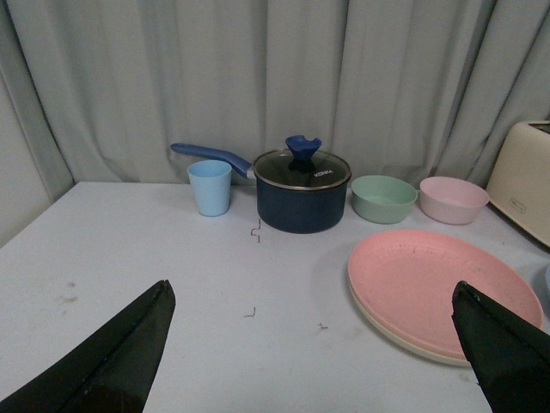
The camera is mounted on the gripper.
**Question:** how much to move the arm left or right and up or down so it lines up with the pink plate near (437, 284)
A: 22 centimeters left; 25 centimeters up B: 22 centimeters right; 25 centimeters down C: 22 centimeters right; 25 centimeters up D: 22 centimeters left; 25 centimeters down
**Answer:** B: 22 centimeters right; 25 centimeters down

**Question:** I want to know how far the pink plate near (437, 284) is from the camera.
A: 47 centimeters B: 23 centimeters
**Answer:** A: 47 centimeters

